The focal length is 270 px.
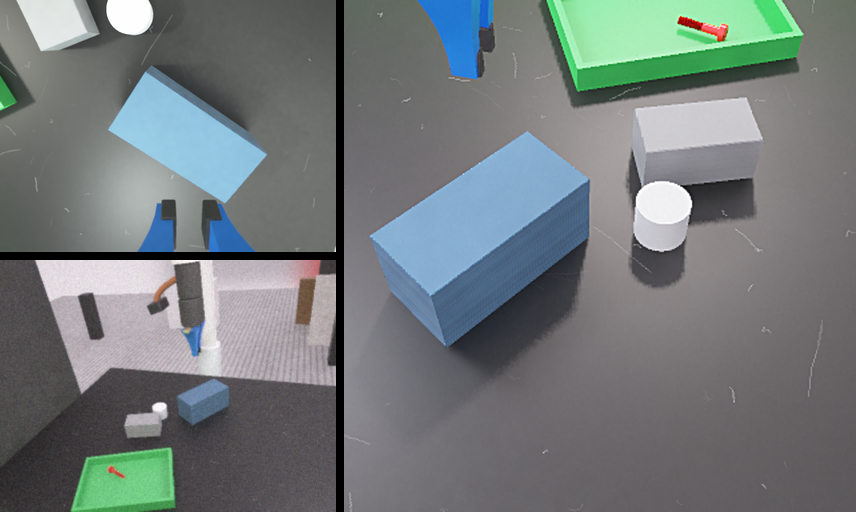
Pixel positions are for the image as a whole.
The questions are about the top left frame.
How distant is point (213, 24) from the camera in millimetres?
260

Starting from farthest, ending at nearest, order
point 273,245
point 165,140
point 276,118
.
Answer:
point 273,245
point 276,118
point 165,140

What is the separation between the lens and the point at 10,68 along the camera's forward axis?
0.276 m

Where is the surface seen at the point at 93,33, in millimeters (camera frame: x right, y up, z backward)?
(-68, 85, -248)

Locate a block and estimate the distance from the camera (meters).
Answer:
[187,135], 0.229 meters

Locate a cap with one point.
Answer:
[130,15]

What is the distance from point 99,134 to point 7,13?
14.7cm

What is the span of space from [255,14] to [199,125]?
12.4 cm

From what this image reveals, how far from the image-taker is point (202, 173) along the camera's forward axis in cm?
23.9

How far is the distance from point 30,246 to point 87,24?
28.4cm

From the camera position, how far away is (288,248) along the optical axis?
0.334m

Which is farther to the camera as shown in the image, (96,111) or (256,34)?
(96,111)

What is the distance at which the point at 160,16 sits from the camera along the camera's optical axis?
0.259 meters

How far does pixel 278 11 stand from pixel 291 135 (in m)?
0.126

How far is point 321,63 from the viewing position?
0.268 metres

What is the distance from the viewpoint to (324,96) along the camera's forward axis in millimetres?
278

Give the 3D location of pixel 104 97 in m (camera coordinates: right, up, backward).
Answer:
(-0.067, 0.030, -0.283)

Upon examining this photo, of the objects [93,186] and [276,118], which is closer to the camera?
[276,118]

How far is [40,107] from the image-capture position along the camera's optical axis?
0.288 metres
